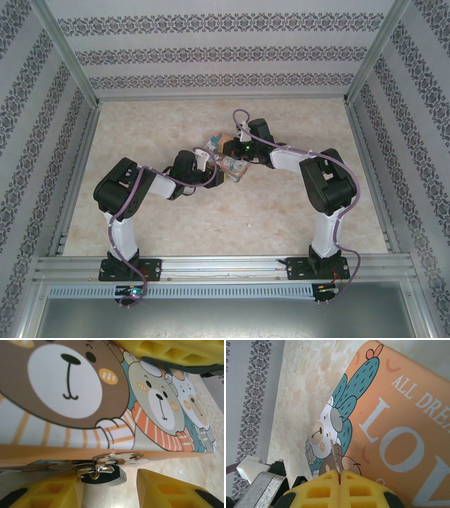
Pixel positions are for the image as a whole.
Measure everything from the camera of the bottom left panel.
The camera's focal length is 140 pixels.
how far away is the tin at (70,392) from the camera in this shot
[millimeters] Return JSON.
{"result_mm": 42}
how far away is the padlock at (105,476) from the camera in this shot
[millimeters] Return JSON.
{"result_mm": 84}
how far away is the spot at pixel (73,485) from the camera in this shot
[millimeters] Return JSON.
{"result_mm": 68}
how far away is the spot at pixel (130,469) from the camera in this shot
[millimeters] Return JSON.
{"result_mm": 137}
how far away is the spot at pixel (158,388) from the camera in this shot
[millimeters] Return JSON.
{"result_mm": 72}
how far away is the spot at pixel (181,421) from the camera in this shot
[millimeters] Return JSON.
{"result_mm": 74}
